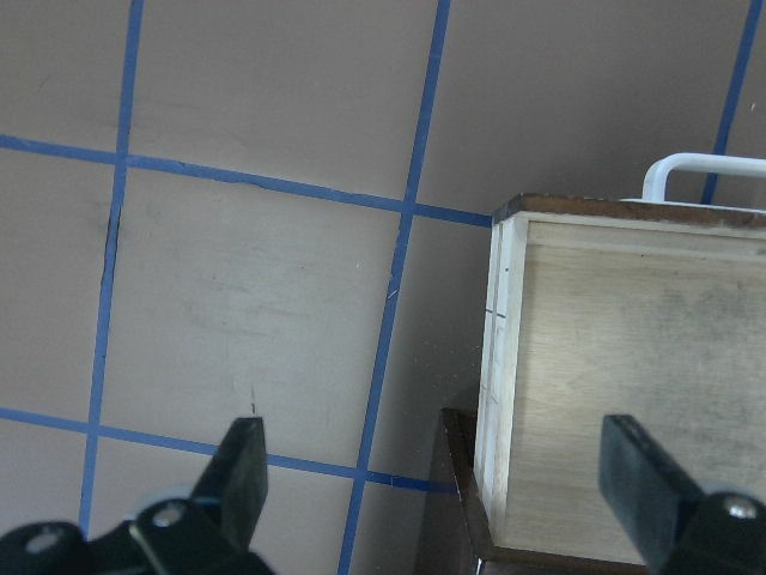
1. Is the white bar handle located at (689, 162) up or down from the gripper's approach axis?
up
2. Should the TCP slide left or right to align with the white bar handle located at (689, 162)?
right
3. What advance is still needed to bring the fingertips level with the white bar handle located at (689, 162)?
about 9.0 inches
